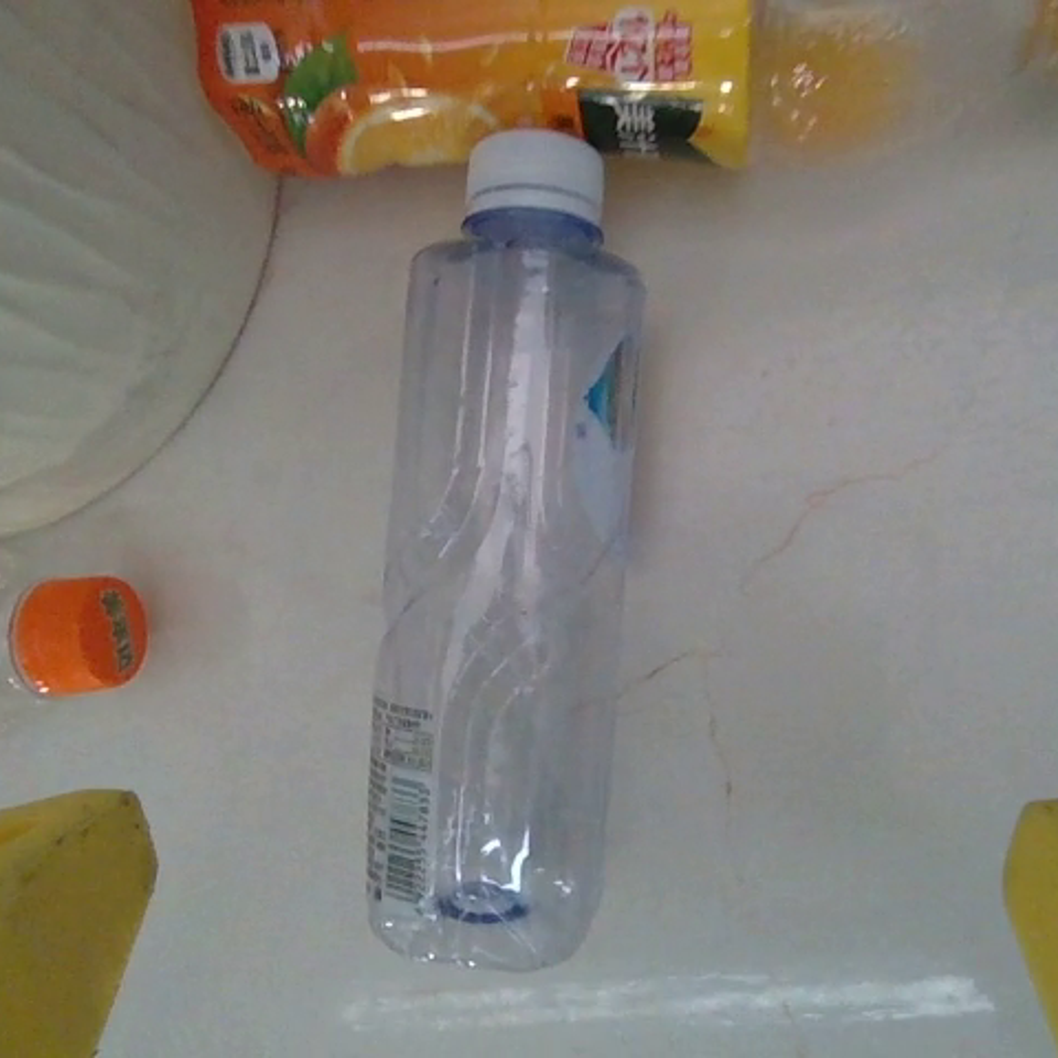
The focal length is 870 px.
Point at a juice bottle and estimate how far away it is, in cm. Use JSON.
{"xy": [505, 78], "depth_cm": 18.2}
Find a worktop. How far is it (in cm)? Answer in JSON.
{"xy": [924, 552], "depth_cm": 20.9}
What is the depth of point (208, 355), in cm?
23.1
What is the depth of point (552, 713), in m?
0.18
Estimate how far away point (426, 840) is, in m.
0.18
